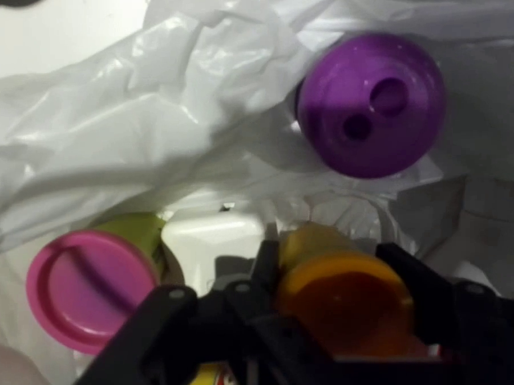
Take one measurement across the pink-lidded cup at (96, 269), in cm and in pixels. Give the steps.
Physical span ≈ 6.0 cm
Edge pixels: (44, 330), (146, 213)
Span in the image = √((146 − 44)² + (330 − 213)²) = 155 px
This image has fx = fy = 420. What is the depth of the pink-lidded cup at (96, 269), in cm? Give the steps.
Distance from the camera = focal length × physical span ÷ span in the image = 420 × 6.0 ÷ 155 = 16.3 cm
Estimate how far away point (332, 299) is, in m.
0.130
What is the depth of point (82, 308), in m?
0.159
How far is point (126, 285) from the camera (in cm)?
15.7
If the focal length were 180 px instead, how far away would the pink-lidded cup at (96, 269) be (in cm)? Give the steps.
Distance from the camera = focal length × physical span ÷ span in the image = 180 × 6.0 ÷ 155 = 7.0 cm
